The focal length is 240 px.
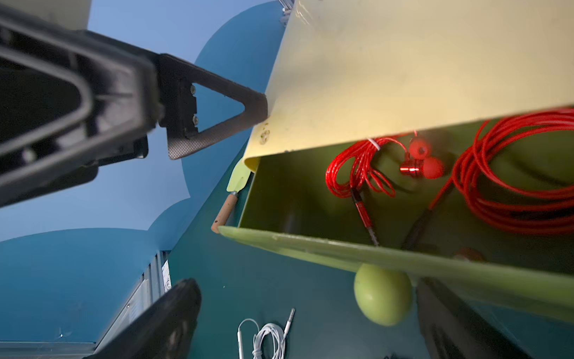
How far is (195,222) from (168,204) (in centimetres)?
8.3

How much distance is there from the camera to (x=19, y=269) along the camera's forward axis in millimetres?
557

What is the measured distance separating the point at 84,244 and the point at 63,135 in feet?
2.26

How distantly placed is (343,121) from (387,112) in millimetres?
22

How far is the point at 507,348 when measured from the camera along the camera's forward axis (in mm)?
61

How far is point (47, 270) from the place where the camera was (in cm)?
58.3

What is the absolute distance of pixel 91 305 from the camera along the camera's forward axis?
2.192 ft

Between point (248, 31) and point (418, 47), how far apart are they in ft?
1.81

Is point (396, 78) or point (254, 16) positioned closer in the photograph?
point (396, 78)

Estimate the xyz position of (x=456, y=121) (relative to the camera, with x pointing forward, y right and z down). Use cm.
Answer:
(7.8, 6.0, -1.9)

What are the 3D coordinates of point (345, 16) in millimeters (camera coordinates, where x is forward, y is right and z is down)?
(152, 40, -104)

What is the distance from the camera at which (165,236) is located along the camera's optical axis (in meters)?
0.69

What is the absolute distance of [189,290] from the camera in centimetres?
9.6

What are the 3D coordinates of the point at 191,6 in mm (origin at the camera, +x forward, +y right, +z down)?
(486, -199, -339)

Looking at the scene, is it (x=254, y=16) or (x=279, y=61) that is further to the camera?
(x=254, y=16)

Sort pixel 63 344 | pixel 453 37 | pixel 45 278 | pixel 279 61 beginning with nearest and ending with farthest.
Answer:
pixel 453 37
pixel 279 61
pixel 45 278
pixel 63 344

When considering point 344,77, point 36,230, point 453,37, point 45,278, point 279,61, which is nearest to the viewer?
point 453,37

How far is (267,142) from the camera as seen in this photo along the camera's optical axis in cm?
14.5

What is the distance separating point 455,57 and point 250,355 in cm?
41.0

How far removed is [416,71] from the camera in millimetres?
100

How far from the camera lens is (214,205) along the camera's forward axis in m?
0.62

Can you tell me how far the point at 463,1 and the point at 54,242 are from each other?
782 mm

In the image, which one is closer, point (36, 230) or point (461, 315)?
point (461, 315)
